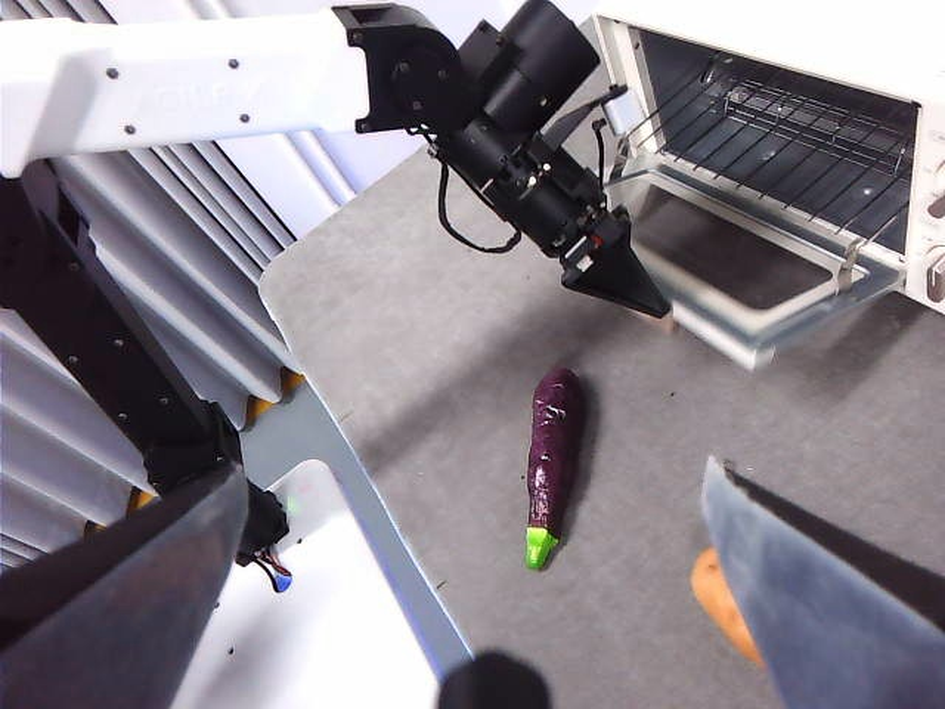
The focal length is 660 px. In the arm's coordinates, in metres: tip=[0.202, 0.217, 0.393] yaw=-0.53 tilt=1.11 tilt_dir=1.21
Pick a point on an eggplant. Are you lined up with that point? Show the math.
Eggplant: pixel (550, 463)
Spot straight below the gripper: below the picture
Error right in the picture ≈ -0.058 m
Error up in the picture ≈ 0.221 m
Picture right, in the arm's axes = (cos(yaw), sin(yaw)) = (cos(-0.53), sin(-0.53)) = (0.863, -0.506)
Picture up, in the arm's axes = (-sin(yaw), cos(yaw)) = (0.506, 0.863)
Move = error right · picture right + error up · picture up = -0.058 · (0.863, -0.506) + 0.221 · (0.506, 0.863) = (0.062, 0.220) m
Goal = tip + move = (0.202, 0.217) + (0.062, 0.220) = (0.264, 0.437) m
Distance to move = √(0.062² + 0.220²) = 0.229 m
Lined up (within 0.02 m)? 0.229 ≥ 0.02, so no
